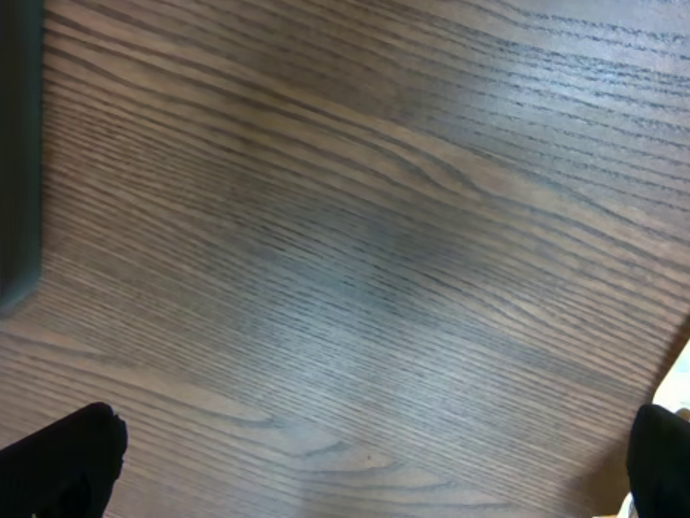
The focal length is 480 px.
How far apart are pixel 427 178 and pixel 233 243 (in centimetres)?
9.0

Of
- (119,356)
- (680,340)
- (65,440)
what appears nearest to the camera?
(65,440)

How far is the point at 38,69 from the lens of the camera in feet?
0.659

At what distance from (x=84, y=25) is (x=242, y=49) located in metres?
0.065

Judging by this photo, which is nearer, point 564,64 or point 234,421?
point 564,64

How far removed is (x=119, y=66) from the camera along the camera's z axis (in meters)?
0.196

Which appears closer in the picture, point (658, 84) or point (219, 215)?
point (658, 84)

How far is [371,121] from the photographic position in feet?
0.606

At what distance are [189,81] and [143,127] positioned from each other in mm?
29

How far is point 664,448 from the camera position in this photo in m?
0.075

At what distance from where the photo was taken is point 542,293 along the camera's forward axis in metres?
0.197

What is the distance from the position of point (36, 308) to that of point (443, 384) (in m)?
0.207

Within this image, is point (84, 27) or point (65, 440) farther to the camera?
point (84, 27)

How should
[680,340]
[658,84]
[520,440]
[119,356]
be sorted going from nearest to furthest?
[658,84] < [680,340] < [520,440] < [119,356]

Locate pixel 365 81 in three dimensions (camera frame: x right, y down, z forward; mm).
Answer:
(8, -67, 180)

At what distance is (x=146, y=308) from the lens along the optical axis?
0.774ft

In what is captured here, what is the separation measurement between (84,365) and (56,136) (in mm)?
119

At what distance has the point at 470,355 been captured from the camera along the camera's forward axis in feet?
0.699

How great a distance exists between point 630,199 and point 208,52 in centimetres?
17.2

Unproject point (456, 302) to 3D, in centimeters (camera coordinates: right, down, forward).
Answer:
(4.9, 1.9, 20.5)

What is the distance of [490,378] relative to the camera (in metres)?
0.216

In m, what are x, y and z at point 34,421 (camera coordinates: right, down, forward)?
(-0.176, 0.093, 0.279)

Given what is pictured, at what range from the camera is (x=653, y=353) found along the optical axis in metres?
0.197
